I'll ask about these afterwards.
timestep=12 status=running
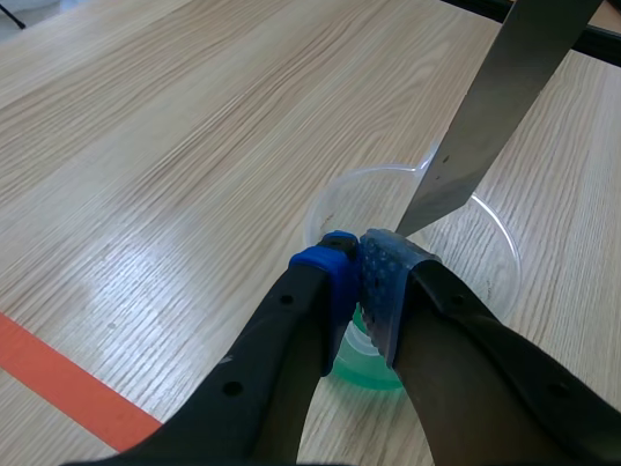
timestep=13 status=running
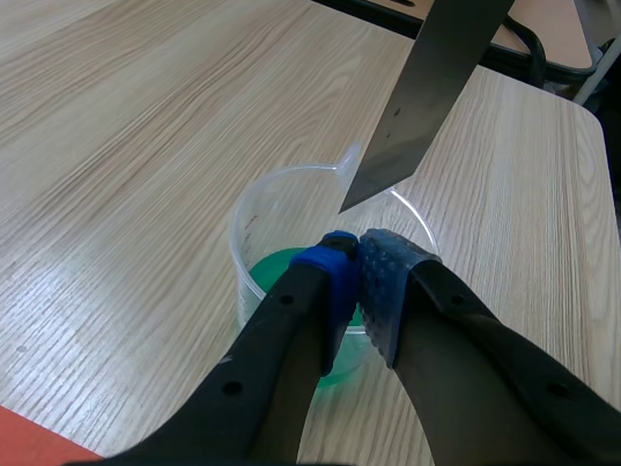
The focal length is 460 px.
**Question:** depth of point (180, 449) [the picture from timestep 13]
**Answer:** about 5.8 centimeters

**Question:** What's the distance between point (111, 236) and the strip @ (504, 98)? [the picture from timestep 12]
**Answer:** about 23.8 centimeters

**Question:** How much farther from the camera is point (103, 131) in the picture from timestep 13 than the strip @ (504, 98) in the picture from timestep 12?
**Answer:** 20.0 centimeters

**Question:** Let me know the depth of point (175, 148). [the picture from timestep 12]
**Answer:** about 33.5 centimeters

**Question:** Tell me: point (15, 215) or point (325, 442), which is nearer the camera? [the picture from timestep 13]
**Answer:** point (325, 442)

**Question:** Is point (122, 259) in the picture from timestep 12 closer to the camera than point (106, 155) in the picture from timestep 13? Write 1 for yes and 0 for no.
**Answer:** 1

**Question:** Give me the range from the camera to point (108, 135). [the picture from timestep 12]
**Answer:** about 33.7 centimeters

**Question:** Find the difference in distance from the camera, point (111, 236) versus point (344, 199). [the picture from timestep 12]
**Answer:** about 6.3 centimeters

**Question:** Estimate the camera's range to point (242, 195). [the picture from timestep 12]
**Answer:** about 31.3 centimeters

